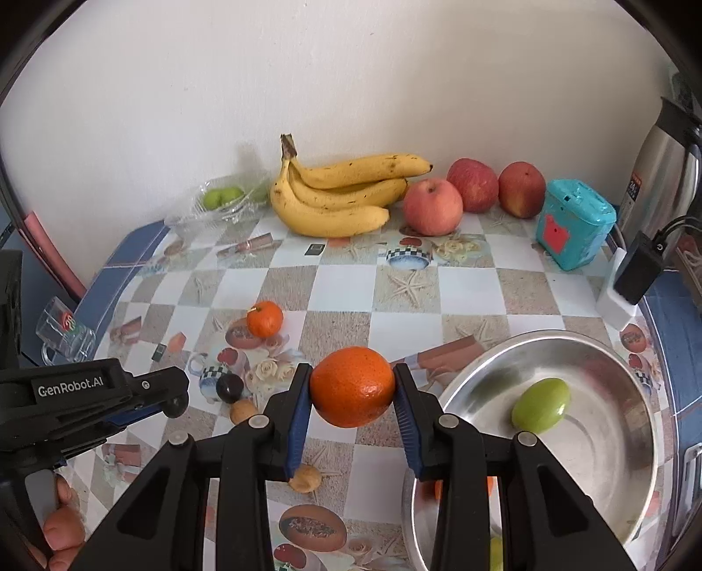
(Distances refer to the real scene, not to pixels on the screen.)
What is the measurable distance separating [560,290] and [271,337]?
0.312 meters

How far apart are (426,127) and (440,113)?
1.22 inches

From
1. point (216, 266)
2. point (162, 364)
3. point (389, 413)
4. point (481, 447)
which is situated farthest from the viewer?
point (216, 266)

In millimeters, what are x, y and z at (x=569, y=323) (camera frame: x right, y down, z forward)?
(220, 21, 202)

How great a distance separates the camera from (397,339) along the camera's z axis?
0.759ft

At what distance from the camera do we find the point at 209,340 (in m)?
0.269

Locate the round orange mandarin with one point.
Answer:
(352, 387)

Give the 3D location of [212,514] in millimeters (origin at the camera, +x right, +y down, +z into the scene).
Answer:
(-117, 182, 153)

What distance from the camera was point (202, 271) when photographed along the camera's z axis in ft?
1.115

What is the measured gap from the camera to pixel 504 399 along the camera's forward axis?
178 millimetres

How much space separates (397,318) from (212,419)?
200 mm

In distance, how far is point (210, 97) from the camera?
0.313 m

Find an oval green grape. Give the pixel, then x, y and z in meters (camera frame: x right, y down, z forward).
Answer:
(542, 405), at (0.133, 0.072, 0.141)

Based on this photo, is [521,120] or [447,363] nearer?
[447,363]

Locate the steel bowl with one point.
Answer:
(632, 387)

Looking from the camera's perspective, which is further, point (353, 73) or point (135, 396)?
point (353, 73)

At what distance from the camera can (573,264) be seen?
228 millimetres

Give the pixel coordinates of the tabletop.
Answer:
(474, 290)

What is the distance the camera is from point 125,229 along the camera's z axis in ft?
1.827

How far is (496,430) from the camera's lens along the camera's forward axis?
166 millimetres

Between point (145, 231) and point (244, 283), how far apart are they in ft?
1.511
